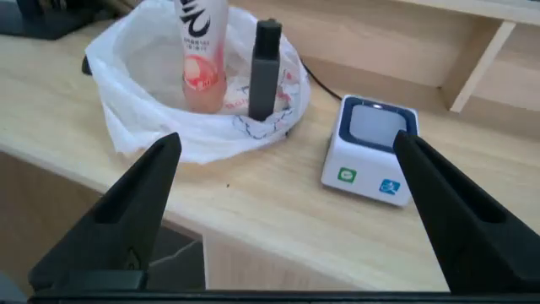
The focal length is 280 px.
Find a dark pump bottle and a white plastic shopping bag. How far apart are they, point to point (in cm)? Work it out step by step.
Dark pump bottle: pixel (263, 72), depth ≈ 33.7 cm
White plastic shopping bag: pixel (144, 100), depth ≈ 32.4 cm
Difference in the image plane ≈ 14.5 cm
Depth difference = 33.7 − 32.4 = 1.3 cm
Distance = √(difference in the image plane² + depth difference²) = √(14.5² + 1.3²) = 14.6 cm
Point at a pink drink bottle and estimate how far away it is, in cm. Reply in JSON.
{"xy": [201, 46], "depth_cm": 34.4}
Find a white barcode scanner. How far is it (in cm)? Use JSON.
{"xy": [370, 152], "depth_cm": 28.6}
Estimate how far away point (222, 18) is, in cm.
32.4
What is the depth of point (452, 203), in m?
0.084
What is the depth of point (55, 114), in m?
0.373
